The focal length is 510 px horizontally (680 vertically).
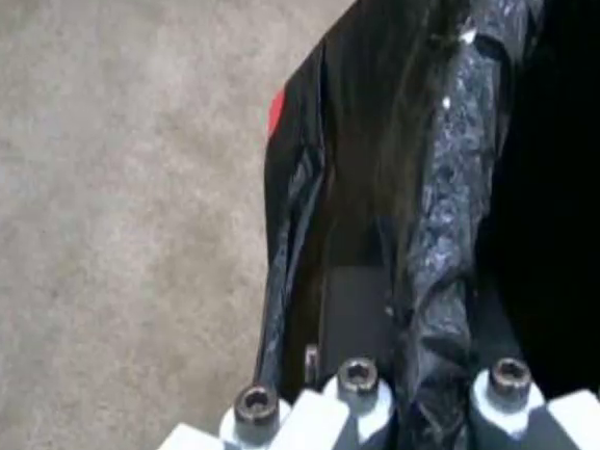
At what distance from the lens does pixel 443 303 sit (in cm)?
9.1

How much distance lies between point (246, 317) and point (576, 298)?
1.279ft

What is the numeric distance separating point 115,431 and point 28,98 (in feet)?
1.125

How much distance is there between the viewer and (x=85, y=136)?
0.630 metres

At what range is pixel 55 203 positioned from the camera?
56.4 centimetres

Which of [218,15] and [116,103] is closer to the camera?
[116,103]

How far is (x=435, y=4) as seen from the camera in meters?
0.115

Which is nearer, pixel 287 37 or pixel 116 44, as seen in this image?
pixel 116 44

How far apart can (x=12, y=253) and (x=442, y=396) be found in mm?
523

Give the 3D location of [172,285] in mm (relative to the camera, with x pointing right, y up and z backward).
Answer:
(-131, -48, -550)

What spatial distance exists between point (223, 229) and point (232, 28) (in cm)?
34.8

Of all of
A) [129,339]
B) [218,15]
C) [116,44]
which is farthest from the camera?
[218,15]

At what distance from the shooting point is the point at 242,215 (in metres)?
0.637

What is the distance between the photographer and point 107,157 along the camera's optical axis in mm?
622

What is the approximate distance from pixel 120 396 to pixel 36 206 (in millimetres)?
190

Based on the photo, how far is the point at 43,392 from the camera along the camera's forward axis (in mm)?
451

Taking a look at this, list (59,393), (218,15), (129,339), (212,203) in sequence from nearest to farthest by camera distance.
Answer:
(59,393)
(129,339)
(212,203)
(218,15)

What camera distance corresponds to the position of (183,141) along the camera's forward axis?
67.6 cm

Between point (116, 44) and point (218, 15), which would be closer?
point (116, 44)

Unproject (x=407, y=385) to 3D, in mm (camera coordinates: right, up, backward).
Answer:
(20, -22, -89)

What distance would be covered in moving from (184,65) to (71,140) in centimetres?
20.2

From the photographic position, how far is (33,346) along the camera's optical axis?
1.548ft

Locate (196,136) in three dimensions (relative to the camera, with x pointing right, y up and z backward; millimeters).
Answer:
(-132, 86, -688)
